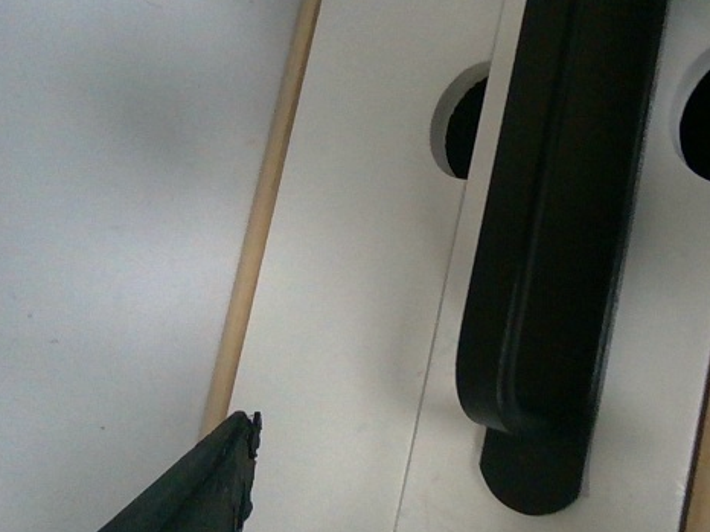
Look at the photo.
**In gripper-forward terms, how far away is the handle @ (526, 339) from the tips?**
Approximately 3.0 cm

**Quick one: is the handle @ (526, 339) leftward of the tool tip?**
No

